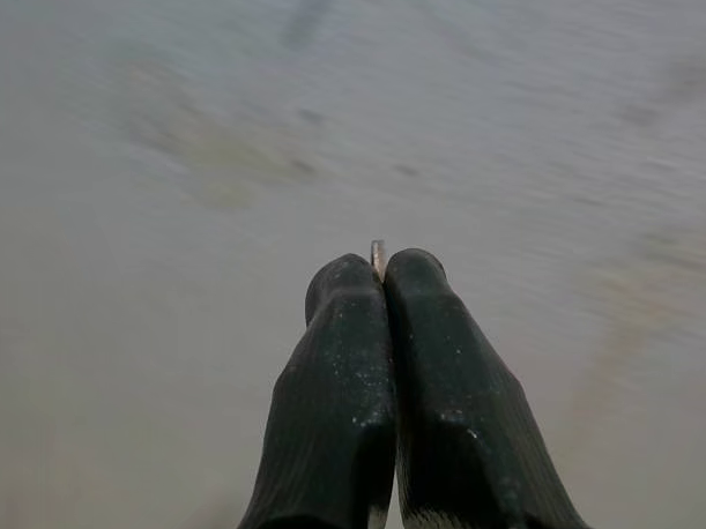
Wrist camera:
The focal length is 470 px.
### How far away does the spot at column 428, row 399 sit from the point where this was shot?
6 cm from the camera.

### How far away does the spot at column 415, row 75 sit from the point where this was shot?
20 cm from the camera.

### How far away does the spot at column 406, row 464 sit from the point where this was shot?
7 cm from the camera.

